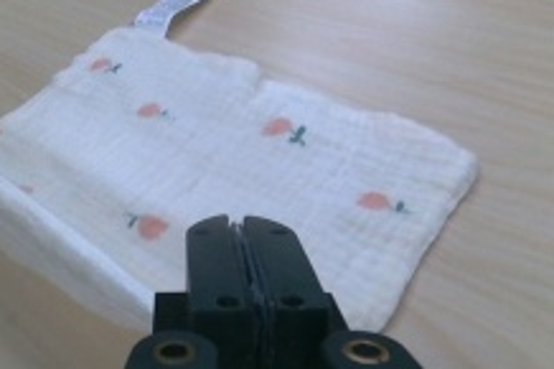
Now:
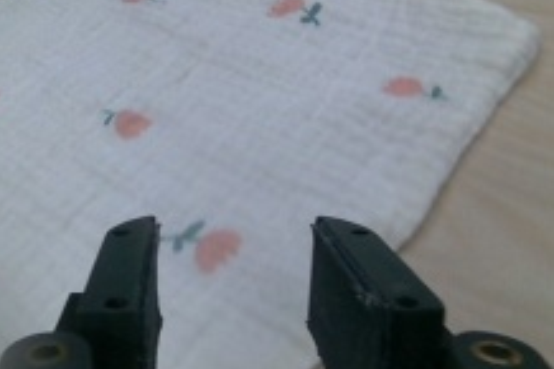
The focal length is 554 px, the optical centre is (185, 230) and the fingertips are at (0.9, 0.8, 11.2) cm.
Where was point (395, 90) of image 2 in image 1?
[367, 203]
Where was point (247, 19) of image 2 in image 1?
[245, 137]
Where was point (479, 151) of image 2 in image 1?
[434, 256]
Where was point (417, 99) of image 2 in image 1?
[385, 212]
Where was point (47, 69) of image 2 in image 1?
[75, 174]
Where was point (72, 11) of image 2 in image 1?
[93, 121]
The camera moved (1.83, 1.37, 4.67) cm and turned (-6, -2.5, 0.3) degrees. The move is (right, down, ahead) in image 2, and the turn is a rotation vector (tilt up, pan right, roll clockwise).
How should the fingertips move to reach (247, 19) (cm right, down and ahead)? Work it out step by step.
Same point in image 1: (245, 137)
Lens distortion: small
Without the rotation = (245, 137) rotated by (6, 2.5, -0.3) degrees = (271, 75)
Disparity in y = 75 - 19 = 56 px
Pixels from centre = 75 - 230 = -155 px
Depth = (focal length * move down - pixels from centre * move ahead) / disparity = (554 * 1.37 - (-155) * 4.67) / 56 = (758.98 - (-723.85)) / 56 = 1482.83 / 56 = 26.5 cm
Right of the camera = (x - centre x) * depth / focal length = (247 - 185) * 26.5 / 554 = 3.0 cm
Down from the camera = (y - centre y) * depth / focal length = (19 - 230) * 26.5 / 554 = -10.1 cm
Offset = (right, down, depth) - fingertips = (3.0, -10.1, 26.5) - (0.9, 0.8, 11.2) = (2.1, -10.9, 15.3) cm
Is that point where the fingertips would close? no
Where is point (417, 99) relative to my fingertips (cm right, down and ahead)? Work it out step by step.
Same point in image 1: (385, 212)
Lens distortion: small
Without the rotation = (385, 212) rotated by (6, 2.5, -0.3) degrees = (415, 152)
Disparity in y = 152 - 99 = 53 px
Pixels from centre = 152 - 230 = -78 px
Depth = (focal length * move down - pixels from centre * move ahead) / disparity = (554 * 1.37 - (-78) * 4.67) / 53 = (758.98 - (-364.26)) / 53 = 1123.24 / 53 = 21.2 cm
Right of the camera = (x - centre x) * depth / focal length = (417 - 185) * 21.2 / 554 = 8.9 cm
Down from the camera = (y - centre y) * depth / focal length = (99 - 230) * 21.2 / 554 = -5.0 cm
Offset = (right, down, depth) - fingertips = (8.9, -5.0, 21.2) - (0.9, 0.8, 11.2) = (8.0, -5.8, 10.0) cm
Is that point where the fingertips would close? no
